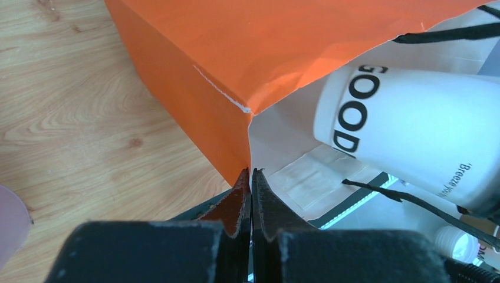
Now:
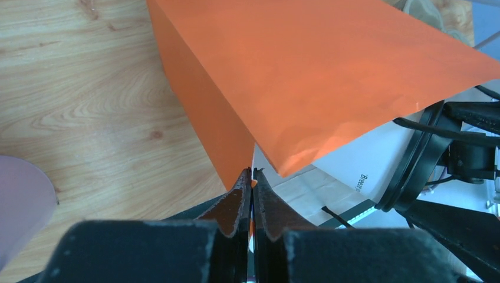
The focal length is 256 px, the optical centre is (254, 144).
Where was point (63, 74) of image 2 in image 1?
[25, 84]
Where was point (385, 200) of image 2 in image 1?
moved
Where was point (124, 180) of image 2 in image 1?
[104, 193]
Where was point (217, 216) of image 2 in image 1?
on the gripper
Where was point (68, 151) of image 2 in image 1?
[38, 167]
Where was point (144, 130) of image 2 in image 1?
[122, 138]
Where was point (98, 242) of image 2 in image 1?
on the gripper
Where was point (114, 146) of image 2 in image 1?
[90, 158]
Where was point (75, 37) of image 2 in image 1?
[34, 41]
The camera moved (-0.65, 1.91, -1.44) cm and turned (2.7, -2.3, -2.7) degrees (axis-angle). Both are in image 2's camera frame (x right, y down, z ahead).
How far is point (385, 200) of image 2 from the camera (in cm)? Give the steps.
In image 1: it moved, so can't triangulate
Depth ~ 16.6 cm
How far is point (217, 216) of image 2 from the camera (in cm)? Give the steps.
In image 1: it moves with the camera, so can't triangulate
Depth ~ 8.0 cm
